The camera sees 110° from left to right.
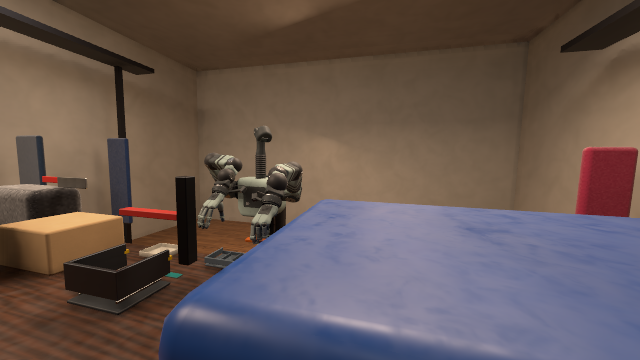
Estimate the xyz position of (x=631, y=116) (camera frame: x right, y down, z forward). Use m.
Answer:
(2.748, -0.560, 2.008)

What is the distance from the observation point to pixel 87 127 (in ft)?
10.158

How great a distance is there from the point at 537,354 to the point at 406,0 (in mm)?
3412

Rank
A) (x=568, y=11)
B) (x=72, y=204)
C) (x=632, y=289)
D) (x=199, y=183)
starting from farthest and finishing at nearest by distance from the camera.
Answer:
(x=199, y=183), (x=568, y=11), (x=72, y=204), (x=632, y=289)

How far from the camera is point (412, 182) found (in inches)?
157.76

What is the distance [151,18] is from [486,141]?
521.8cm

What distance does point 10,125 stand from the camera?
8.031 feet

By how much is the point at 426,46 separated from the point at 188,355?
4.536 metres

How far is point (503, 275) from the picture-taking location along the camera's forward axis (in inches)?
7.89

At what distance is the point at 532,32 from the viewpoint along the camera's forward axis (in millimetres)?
3208

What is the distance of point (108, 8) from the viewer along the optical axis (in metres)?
2.851

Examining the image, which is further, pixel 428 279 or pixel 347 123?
pixel 347 123

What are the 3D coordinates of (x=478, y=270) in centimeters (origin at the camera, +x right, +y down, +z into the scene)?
(14.5, 8.3, 20.9)

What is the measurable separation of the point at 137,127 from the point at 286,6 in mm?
3036

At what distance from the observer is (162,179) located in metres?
4.211

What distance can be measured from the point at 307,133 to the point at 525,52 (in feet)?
11.969

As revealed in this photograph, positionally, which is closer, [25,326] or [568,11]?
[25,326]

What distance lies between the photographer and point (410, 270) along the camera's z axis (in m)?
0.206

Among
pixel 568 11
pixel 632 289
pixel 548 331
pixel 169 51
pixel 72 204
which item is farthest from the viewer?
pixel 169 51

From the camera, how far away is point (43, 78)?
2.674 meters

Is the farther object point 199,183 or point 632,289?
point 199,183

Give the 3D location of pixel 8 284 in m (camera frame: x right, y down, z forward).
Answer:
(-1.150, 0.386, 0.840)

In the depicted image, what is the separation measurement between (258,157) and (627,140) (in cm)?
319.2
